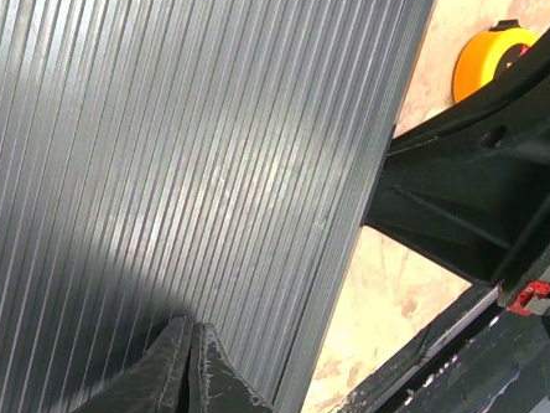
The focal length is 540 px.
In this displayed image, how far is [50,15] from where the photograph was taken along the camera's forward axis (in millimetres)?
112

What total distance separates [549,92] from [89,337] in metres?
0.149

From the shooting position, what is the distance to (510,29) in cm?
31.8

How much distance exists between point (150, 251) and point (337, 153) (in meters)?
0.063

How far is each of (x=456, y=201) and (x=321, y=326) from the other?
76 millimetres

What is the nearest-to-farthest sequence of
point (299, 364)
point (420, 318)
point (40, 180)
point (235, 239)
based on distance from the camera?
point (40, 180), point (235, 239), point (299, 364), point (420, 318)

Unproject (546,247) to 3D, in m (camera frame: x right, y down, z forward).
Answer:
(0.087, 0.014, 0.181)

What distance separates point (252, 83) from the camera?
0.142 meters

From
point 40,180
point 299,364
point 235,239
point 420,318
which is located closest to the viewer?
point 40,180

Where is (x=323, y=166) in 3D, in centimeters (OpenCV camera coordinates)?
(1.4, -1.1, 16.1)

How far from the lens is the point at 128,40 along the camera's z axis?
4.82 inches

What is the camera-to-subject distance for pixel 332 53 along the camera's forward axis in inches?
6.06

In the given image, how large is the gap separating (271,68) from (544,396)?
433 millimetres

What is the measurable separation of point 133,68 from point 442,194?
0.132m

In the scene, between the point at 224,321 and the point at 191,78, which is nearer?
the point at 191,78

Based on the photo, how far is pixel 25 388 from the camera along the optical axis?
12.5 centimetres

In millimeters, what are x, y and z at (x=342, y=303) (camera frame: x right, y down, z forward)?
(39, 57, 318)

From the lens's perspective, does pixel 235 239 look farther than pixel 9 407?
Yes

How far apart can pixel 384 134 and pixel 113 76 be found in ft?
0.281

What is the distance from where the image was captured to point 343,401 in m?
0.339

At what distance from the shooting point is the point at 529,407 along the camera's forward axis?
17.76 inches

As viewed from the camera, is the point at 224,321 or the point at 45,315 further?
the point at 224,321

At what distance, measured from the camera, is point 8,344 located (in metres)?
0.120
